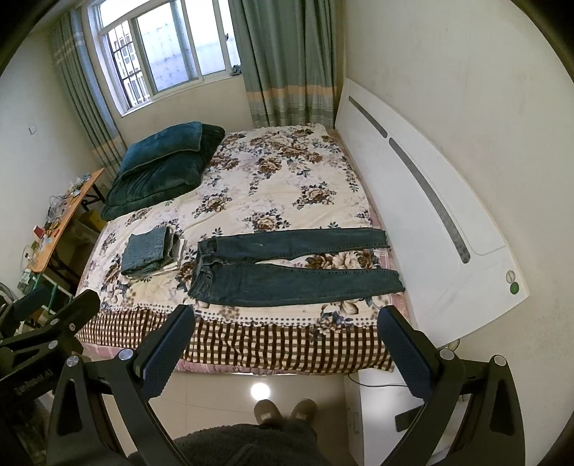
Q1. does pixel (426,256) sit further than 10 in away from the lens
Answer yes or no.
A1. yes

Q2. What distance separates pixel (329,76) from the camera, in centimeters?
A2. 139.6 cm

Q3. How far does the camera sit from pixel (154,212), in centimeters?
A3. 123.0 cm

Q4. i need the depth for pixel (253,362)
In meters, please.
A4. 0.661 m

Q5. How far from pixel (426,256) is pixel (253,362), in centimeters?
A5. 70.7 cm

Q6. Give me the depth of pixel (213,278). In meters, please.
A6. 0.890 m

